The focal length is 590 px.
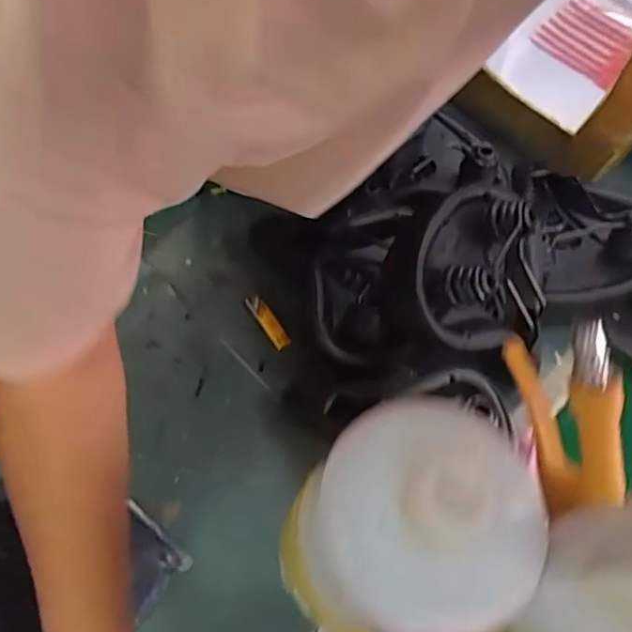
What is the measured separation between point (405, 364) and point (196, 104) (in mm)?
575

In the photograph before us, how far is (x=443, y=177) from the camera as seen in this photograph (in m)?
0.858

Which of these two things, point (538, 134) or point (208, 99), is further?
point (538, 134)

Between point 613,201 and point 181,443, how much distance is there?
651 mm

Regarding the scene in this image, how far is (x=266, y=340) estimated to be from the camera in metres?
0.745

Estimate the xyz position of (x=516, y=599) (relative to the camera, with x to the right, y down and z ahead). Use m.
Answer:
(0.079, 0.113, 0.240)

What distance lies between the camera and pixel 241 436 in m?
0.697

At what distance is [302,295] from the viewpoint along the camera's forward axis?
754mm

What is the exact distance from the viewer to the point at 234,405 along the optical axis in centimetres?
71.0

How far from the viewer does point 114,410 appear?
43.2cm

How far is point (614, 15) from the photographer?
1.081 metres

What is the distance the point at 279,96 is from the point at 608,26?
3.547 ft

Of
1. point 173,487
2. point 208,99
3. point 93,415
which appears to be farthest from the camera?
point 173,487

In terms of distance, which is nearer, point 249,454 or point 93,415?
point 93,415

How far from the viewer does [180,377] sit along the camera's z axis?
705 mm

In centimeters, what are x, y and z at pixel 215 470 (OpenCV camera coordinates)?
(-11.7, 18.0, 67.3)

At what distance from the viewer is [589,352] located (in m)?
0.251

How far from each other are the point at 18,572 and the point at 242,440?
10.92 inches

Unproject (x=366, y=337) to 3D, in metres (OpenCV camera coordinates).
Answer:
(0.058, 0.026, 0.694)

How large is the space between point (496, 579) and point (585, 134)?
76.8 cm

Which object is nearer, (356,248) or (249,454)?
(249,454)

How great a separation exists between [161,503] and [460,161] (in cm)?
59.5

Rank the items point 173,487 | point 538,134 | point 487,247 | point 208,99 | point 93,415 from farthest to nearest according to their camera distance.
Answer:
point 538,134 > point 487,247 > point 173,487 > point 93,415 > point 208,99
